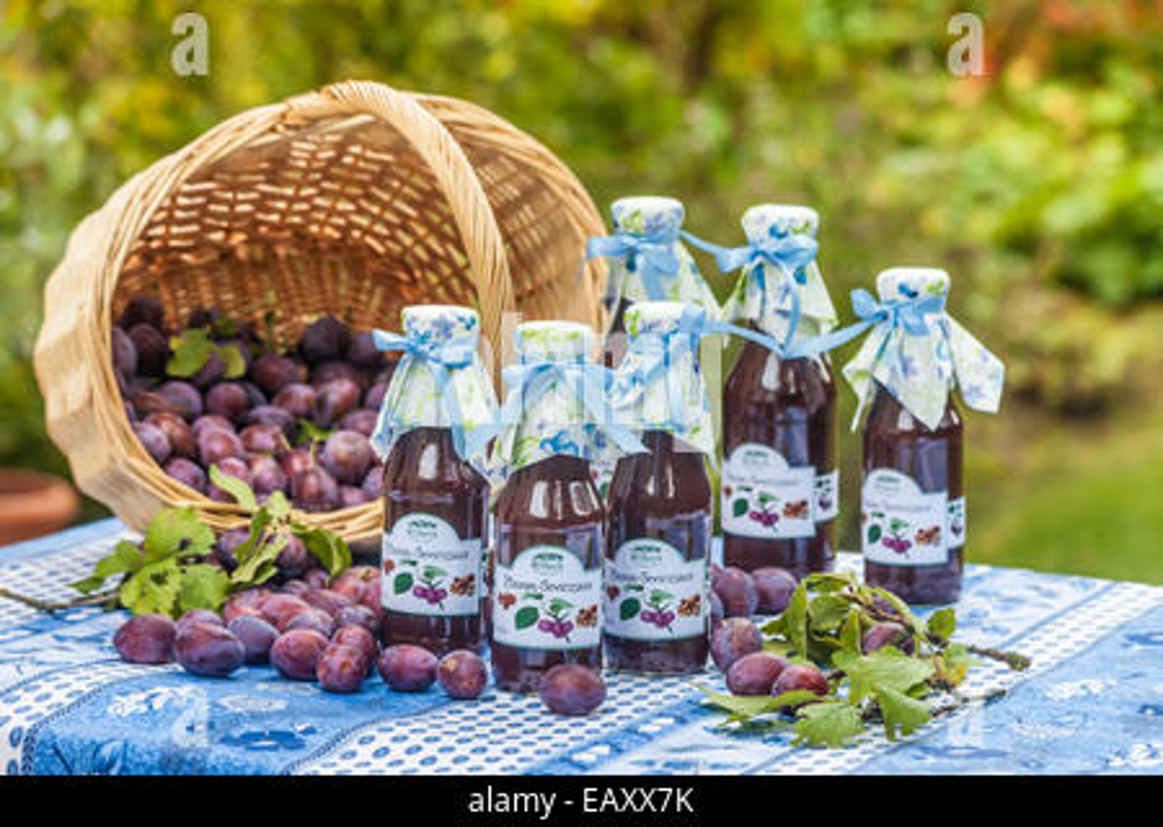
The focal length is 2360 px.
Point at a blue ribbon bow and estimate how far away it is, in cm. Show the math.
Position in the image: (681, 350)
Endpoints: (642, 383), (730, 324)
Size in the image = √((730 - 642)² + (383 - 324)²) = 106 px
Real size ≈ 5.3 cm
Depth = focal length × real size / size in the image = 2360 × 5.3 / 106 = 118.0 cm
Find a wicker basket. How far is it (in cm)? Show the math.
Position in the image: (306, 254)
Endpoints: (37, 363), (559, 161)
Size in the image = √((559 - 37)² + (363 - 161)²) = 560 px
Real size ≈ 35.5 cm
Depth = focal length × real size / size in the image = 2360 × 35.5 / 560 = 149.6 cm
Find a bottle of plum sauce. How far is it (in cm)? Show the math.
Position in the image: (660, 505)
Endpoints: (657, 673), (665, 303)
Size in the image = √((665 - 657)² + (673 - 303)²) = 370 px
Real size ≈ 18.7 cm
Depth = focal length × real size / size in the image = 2360 × 18.7 / 370 = 119.3 cm
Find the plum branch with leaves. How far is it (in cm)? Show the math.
Position in the image: (859, 665)
Endpoints: (701, 688), (1027, 657)
Size in the image = √((1027 - 701)² + (688 - 657)²) = 327 px
Real size ≈ 16.4 cm
Depth = focal length × real size / size in the image = 2360 × 16.4 / 327 = 118.4 cm
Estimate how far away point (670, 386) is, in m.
1.187
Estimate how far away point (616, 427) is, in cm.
117.7
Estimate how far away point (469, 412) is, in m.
1.193
